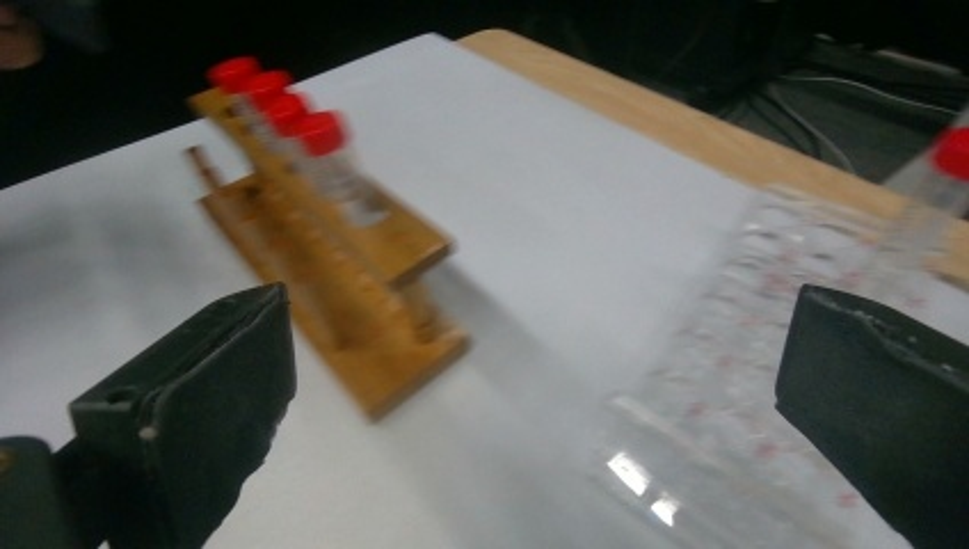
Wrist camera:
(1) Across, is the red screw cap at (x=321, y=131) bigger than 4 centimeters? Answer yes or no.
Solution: No
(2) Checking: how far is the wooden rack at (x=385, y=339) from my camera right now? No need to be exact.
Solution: The depth is 27 centimeters.
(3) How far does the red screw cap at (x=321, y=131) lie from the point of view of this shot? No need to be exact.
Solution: I'd say 20 centimeters.
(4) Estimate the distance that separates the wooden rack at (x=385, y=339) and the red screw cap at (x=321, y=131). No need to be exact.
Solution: Around 12 centimeters.
